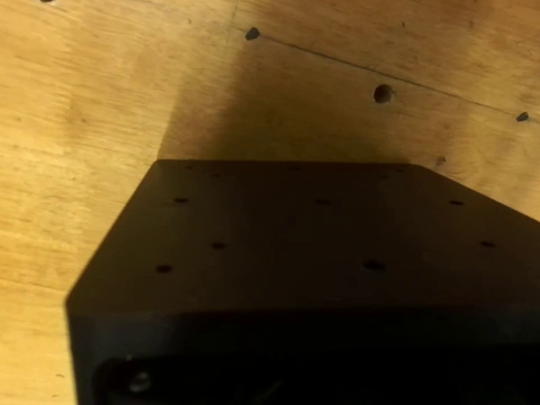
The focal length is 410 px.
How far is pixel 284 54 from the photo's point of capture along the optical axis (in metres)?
0.20

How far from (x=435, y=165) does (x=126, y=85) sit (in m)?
0.16

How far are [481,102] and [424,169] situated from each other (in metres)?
0.04

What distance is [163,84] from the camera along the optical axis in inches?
7.60

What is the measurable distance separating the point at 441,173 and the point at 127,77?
0.549 feet

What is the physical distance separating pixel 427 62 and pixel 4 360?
0.906 feet

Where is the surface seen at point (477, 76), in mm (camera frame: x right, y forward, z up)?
(104, 210, 63)

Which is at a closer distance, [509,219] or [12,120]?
[509,219]

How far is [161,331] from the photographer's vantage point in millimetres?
75

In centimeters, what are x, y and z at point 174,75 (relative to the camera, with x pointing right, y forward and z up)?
(-4.5, 19.2, 6.0)

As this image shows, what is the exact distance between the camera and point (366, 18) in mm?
195

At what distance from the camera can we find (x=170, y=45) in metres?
0.19

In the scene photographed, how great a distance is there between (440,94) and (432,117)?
0.039 feet

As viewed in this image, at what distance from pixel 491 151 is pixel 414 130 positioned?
0.150 ft

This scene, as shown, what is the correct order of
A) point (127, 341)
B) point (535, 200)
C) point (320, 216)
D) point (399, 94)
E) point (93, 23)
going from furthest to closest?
point (535, 200) → point (399, 94) → point (93, 23) → point (320, 216) → point (127, 341)

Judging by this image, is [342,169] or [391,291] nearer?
[391,291]

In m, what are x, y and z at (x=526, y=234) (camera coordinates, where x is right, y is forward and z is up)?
(0.077, 0.126, -0.010)

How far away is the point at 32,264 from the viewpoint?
212 mm

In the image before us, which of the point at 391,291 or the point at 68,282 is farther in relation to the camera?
the point at 68,282

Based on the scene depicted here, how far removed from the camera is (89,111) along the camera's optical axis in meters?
0.19

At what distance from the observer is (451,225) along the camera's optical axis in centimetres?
13.1

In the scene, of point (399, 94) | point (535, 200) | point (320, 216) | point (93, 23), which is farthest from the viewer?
point (535, 200)

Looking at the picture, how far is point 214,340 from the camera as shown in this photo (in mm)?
77
